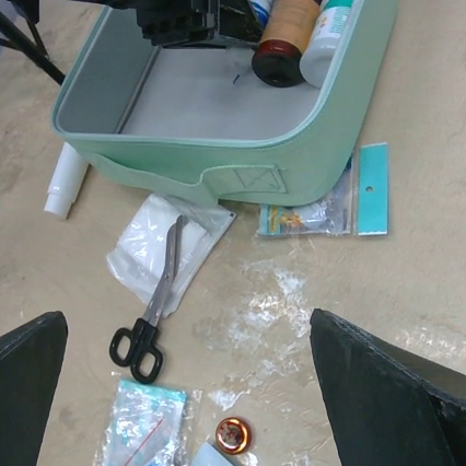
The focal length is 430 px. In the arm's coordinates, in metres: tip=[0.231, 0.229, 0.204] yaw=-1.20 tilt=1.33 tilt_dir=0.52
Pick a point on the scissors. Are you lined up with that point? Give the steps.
Scissors: at (155, 296)
Spot straight below the gripper: (324, 389)
Offset right in the image ≈ -0.131 m
Offset up in the image ≈ 0.085 m
Image right, in the arm's axes = (cos(yaw), sin(yaw)) = (cos(-1.20), sin(-1.20)) = (0.362, -0.932)
Image up, in the arm's axes = (-sin(yaw), cos(yaw)) = (0.932, 0.362)
Move = offset right * image right + offset up * image up = -0.131 * (0.362, -0.932) + 0.085 * (0.932, 0.362) = (0.032, 0.153) m
New position = tip + move = (0.231, 0.229) + (0.032, 0.153) = (0.263, 0.382) m
Length of the move = sqrt(0.032^2 + 0.153^2) = 0.156 m
Lined up (within 0.02 m)? 0.156 >= 0.02, so no
